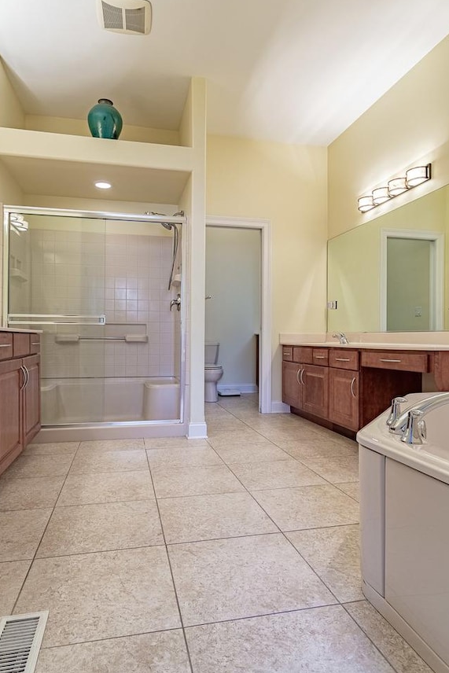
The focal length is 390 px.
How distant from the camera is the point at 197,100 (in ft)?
10.1

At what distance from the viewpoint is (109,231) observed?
338cm

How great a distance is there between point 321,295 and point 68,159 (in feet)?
8.76

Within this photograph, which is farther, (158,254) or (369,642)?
(158,254)

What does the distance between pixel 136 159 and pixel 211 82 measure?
88cm

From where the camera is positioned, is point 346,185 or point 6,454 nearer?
point 6,454

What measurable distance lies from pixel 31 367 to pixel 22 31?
2.22 m

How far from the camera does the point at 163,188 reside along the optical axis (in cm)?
351

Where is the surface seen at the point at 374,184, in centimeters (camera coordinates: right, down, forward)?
(130, -131, 342)

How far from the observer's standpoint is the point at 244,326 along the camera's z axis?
5801 millimetres

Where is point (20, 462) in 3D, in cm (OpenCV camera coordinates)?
(-129, 80, 248)

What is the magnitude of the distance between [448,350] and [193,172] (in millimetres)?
2223

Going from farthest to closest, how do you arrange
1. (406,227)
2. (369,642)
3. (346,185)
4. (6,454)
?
(346,185) → (406,227) → (6,454) → (369,642)

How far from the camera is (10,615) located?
110cm

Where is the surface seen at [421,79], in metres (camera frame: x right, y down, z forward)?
(1.43, -1.86, 2.87)

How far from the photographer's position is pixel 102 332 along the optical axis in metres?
3.26

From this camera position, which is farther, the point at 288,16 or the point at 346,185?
the point at 346,185

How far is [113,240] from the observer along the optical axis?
11.9 feet

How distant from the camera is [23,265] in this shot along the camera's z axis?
3.07 meters

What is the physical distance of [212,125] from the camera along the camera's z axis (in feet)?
12.3

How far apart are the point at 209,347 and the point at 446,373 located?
3.59 metres

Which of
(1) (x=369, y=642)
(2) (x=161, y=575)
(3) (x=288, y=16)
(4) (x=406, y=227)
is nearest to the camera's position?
(1) (x=369, y=642)

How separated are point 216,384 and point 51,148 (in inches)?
124
